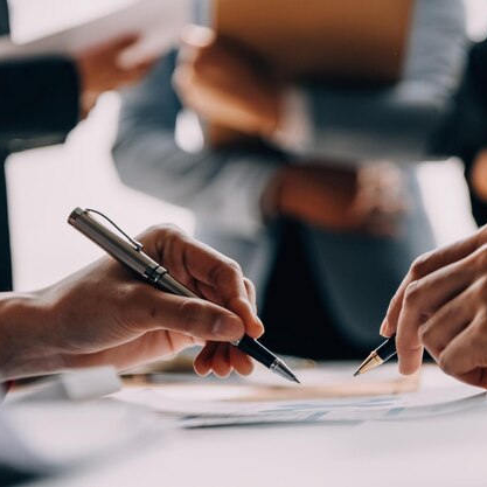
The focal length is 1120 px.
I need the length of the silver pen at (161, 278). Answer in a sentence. The physical length of the silver pen at (161, 278) comes to roughly 14.2 centimetres.
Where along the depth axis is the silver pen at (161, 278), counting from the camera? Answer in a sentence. The scene depth at the silver pen at (161, 278) is 56.2 centimetres.
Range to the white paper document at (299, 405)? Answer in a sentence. In this image, the depth of the white paper document at (299, 405) is roughly 57.5 centimetres.
